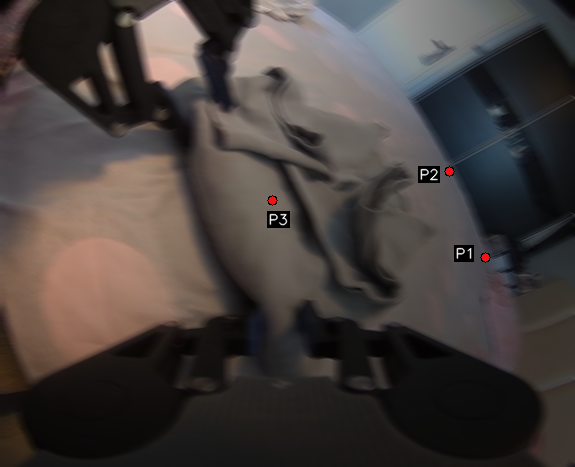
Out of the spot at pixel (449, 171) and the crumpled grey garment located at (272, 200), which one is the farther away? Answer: The farther one is the spot at pixel (449, 171).
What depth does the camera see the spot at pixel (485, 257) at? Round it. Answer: It's 113 centimetres away.
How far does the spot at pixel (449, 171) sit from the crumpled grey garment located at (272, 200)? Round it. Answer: Looks like 131 centimetres.
